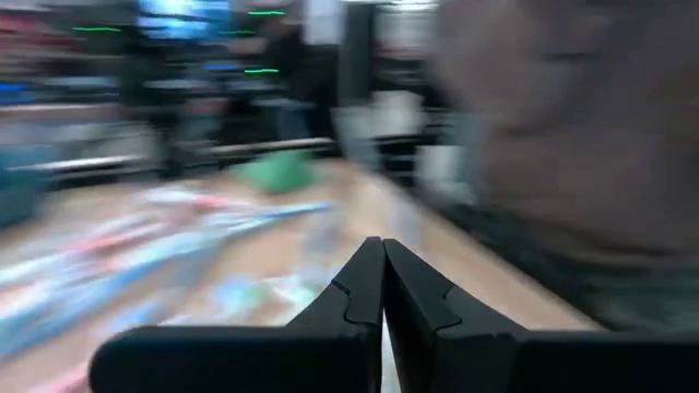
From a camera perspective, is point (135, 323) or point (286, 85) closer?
point (135, 323)

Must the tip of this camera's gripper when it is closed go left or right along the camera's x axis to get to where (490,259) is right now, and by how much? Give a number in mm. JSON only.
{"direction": "right", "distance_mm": 156}

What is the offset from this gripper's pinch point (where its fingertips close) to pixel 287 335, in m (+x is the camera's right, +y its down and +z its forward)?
(-0.016, -0.005, -0.074)

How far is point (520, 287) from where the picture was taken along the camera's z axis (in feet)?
1.234

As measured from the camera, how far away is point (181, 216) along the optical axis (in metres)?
0.493

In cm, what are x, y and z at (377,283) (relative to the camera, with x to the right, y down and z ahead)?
(0.5, 1.8, 7.5)

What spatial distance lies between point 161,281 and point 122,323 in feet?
0.203

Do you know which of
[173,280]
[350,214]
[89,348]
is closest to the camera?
[89,348]

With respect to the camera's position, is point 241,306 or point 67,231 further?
point 67,231

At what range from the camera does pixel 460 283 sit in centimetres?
37.9

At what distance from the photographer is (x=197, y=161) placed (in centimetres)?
68.9

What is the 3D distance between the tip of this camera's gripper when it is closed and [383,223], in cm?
39.5

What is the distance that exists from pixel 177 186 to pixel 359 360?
0.631m

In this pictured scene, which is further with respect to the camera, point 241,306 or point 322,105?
point 322,105

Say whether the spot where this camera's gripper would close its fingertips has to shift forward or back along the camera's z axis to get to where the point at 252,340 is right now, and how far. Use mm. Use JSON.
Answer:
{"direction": "back", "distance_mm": 75}

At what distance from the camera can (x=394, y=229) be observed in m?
0.485

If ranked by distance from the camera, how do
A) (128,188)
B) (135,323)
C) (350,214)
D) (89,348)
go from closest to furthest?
1. (89,348)
2. (135,323)
3. (350,214)
4. (128,188)

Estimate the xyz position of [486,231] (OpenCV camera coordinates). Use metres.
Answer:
(0.186, 0.045, 0.487)

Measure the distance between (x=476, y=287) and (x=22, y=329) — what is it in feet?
1.376

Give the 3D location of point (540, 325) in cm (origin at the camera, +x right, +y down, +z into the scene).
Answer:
(17.4, 11.7, 32.5)

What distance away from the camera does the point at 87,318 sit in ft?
1.024

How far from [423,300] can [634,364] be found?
0.118ft

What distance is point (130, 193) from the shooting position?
55.9 cm

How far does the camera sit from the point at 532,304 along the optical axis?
351 millimetres

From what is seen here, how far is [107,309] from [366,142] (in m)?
0.585

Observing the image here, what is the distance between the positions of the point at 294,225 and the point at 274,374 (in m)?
0.460

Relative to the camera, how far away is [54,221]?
0.471m
